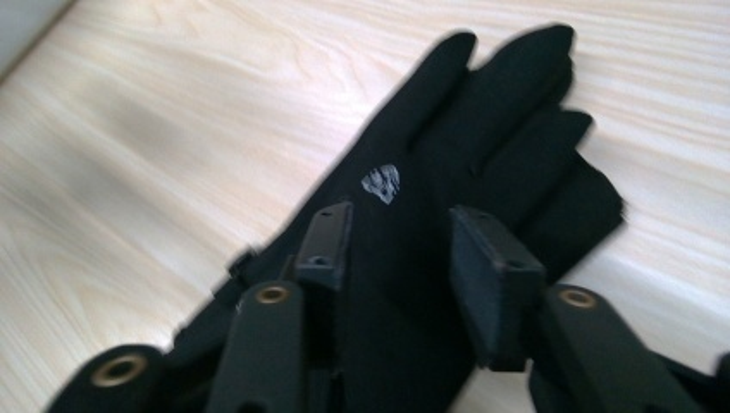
The glove at (482, 129) sits 14.7 centimeters from the camera.
The estimated depth of the surface at (81, 71) from the camera is 27.6 centimeters.
The glove at (482, 129) lies at a distance from the surface at (62, 241) of about 24.2 centimeters.
